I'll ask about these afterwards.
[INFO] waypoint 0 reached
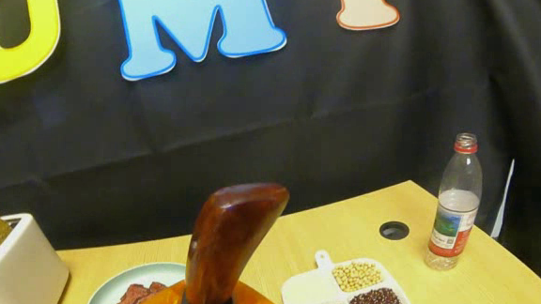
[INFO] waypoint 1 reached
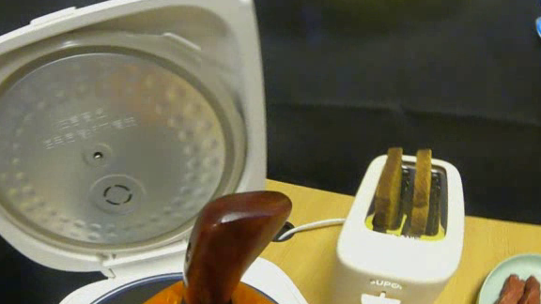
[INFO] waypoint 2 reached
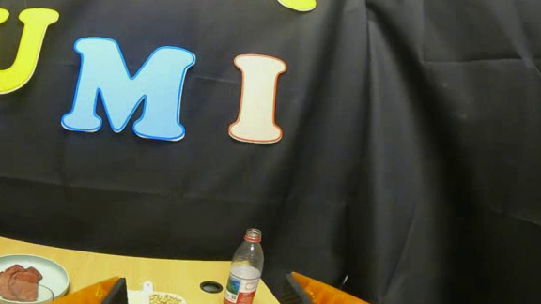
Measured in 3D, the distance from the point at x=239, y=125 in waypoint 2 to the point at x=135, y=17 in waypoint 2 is 0.526 m.
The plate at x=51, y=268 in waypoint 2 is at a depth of 0.496 m.
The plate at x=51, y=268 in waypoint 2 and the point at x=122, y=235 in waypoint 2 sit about 0.332 m from each other.
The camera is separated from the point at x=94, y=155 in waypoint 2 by 0.782 m.
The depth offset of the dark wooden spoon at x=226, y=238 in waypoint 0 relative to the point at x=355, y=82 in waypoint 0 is -0.621 m.
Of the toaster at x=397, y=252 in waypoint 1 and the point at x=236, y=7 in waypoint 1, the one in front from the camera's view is the point at x=236, y=7 in waypoint 1.
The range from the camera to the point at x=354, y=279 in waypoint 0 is 0.407 m.
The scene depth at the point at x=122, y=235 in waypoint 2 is 0.827 m.
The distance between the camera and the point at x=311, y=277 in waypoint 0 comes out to 0.428 m.
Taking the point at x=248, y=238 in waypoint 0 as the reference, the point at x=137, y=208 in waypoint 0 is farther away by 0.603 m.
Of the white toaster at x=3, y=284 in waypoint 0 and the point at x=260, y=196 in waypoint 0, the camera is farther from the white toaster at x=3, y=284 in waypoint 0.
